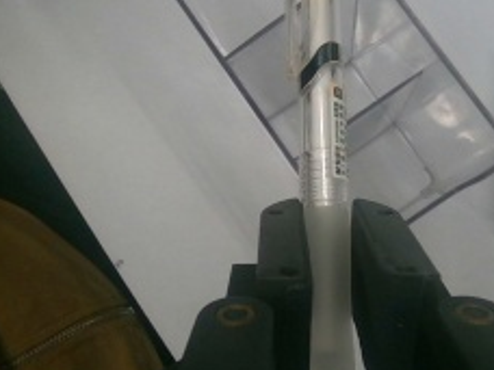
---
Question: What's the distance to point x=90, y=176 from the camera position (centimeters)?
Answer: around 27.5 cm

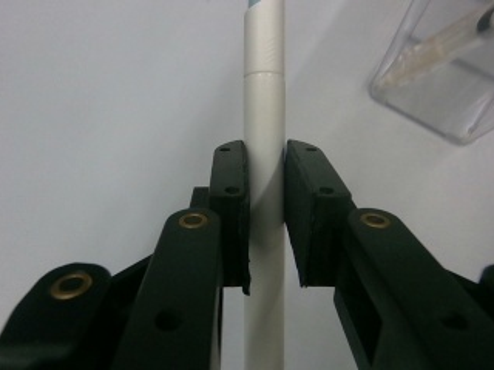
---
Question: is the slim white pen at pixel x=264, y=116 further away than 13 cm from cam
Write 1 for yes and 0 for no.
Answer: 0

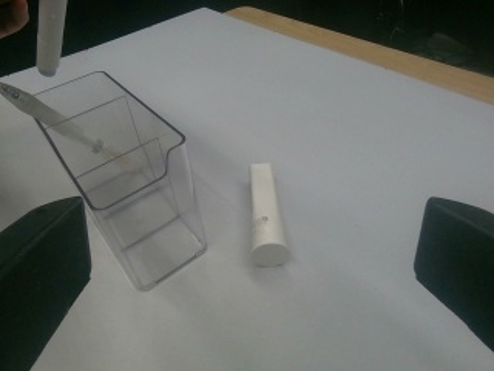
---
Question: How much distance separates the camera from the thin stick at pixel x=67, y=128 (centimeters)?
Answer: around 21.4 cm

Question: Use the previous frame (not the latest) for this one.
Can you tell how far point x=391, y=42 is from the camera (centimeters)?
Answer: around 18.9 cm

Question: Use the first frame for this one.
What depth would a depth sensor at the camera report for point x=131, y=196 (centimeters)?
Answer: around 27.0 cm

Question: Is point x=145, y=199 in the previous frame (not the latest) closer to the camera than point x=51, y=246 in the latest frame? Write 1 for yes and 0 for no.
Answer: 0

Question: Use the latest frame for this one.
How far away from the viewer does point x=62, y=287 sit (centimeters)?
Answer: around 6.9 cm

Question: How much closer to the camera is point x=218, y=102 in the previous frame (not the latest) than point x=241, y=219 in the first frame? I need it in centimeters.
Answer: 6.5 cm

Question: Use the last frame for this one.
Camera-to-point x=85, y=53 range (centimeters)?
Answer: around 52.2 cm

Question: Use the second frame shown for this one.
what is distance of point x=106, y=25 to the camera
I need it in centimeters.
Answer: around 21.4 cm

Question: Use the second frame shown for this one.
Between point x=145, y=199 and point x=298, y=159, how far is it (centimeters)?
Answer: around 11.7 cm

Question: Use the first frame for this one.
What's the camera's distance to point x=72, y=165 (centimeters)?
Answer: around 27.7 cm

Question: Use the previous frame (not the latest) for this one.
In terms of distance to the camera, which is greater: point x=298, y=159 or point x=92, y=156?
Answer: point x=92, y=156

